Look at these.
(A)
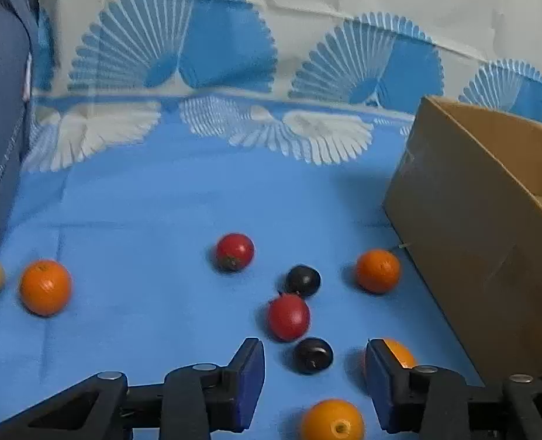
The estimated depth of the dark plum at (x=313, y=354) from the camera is 280 mm.
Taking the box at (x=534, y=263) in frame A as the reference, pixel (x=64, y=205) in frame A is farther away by 106 mm.
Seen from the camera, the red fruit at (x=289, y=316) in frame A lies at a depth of 301 mm.
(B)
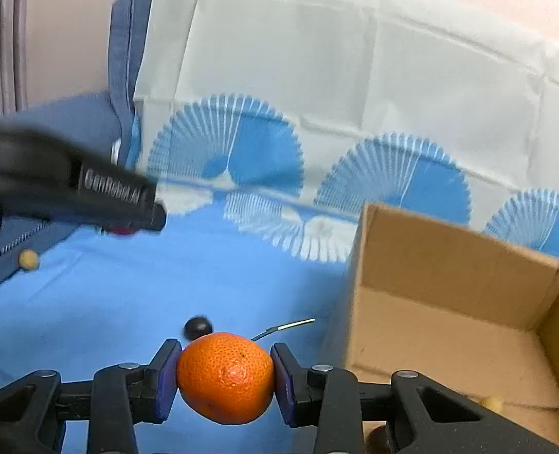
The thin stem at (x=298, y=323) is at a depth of 422 mm.
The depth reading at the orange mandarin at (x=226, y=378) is 102 mm.
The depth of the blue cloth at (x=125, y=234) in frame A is 364 mm.
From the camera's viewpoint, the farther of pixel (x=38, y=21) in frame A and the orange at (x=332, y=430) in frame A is pixel (x=38, y=21) in frame A.
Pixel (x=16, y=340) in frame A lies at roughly 259 mm from the camera.
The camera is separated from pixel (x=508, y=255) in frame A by 286 mm.
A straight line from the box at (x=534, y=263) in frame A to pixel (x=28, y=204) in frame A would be 436 mm long.
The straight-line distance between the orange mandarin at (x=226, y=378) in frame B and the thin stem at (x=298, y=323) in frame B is 328 mm.
